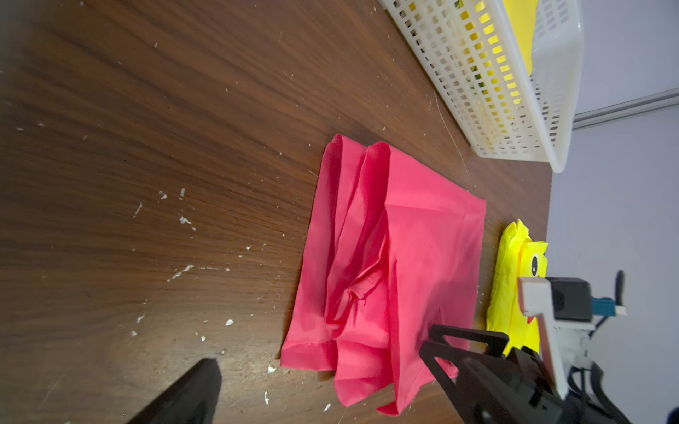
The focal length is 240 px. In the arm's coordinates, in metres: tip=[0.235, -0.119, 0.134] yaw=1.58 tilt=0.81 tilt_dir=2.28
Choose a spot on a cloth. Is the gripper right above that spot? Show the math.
Cloth: pixel (390, 278)
Where the gripper would land: (247, 299)
Gap right in the image ≈ 0.118 m
Gap up in the image ≈ 0.007 m
Image right, in the arm's axes = (cos(yaw), sin(yaw)) = (cos(1.58), sin(1.58)) = (-0.009, 1.000)
Image up, in the arm's axes = (-sin(yaw), cos(yaw)) = (-1.000, -0.009)
Move = gap right · image right + gap up · image up = 0.118 · (-0.009, 1.000) + 0.007 · (-1.000, -0.009) = (-0.008, 0.118) m
Target = tip + move = (0.235, -0.119) + (-0.008, 0.118) = (0.227, -0.001) m
Distance to move = √((-0.008)² + 0.118²) = 0.118 m
Lined up (within 0.02 m)? 0.118 ≥ 0.02, so no
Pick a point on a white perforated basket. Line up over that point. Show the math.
White perforated basket: pixel (512, 109)
Where the gripper would land: (247, 299)
Gap right in the image ≈ 0.259 m
Gap up in the image ≈ 0.177 m
Image right, in the arm's axes = (cos(yaw), sin(yaw)) = (cos(1.58), sin(1.58)) = (-0.009, 1.000)
Image up, in the arm's axes = (-sin(yaw), cos(yaw)) = (-1.000, -0.009)
Move = gap right · image right + gap up · image up = 0.259 · (-0.009, 1.000) + 0.177 · (-1.000, -0.009) = (-0.179, 0.257) m
Target = tip + move = (0.235, -0.119) + (-0.179, 0.257) = (0.056, 0.138) m
Distance to move = √((-0.179)² + 0.257²) = 0.313 m
Lined up before the move (within 0.02 m)? 0.313 ≥ 0.02, so no
